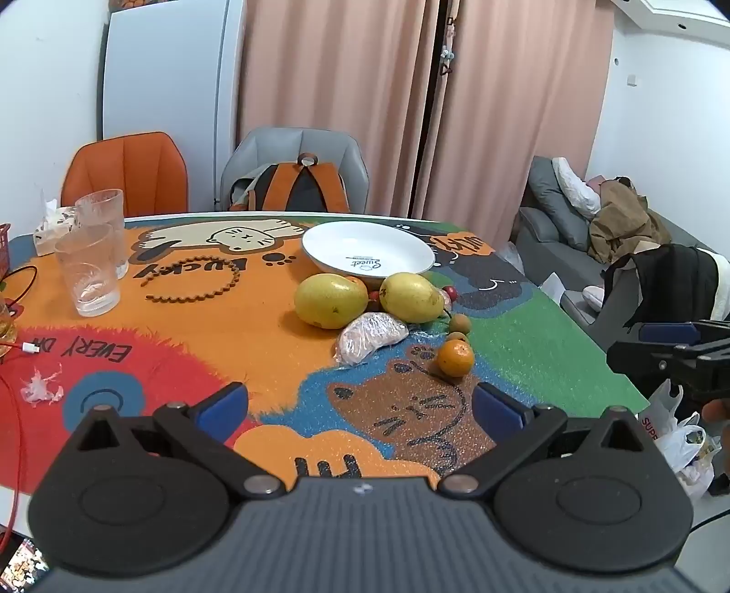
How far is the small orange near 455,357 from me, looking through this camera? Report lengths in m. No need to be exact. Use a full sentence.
The small orange near 455,357 sits 0.3 m from the camera.
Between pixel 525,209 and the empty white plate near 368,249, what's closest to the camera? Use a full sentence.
Between pixel 525,209 and the empty white plate near 368,249, the lens is nearest to the empty white plate near 368,249.
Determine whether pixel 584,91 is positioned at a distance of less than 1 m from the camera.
nope
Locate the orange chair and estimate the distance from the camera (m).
128,171, 0.9 m
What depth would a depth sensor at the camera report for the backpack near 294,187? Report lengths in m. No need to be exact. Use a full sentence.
In camera coordinates, the backpack near 294,187 has a depth of 0.9 m.
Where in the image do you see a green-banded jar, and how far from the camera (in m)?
This image doesn't seem to have a green-banded jar in it.
